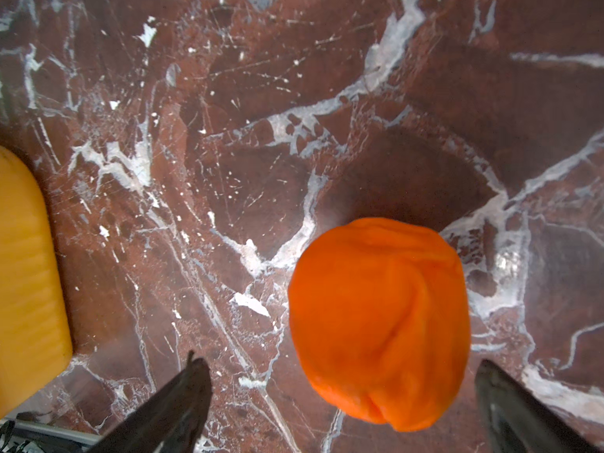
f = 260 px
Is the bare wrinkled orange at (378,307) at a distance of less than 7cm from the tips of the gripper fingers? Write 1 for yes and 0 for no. 1
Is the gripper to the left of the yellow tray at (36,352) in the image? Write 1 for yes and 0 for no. 0
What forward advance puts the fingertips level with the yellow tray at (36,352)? Approx. 9.2cm
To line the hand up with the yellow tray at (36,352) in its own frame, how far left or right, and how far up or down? Left by 26.6cm and down by 11.2cm
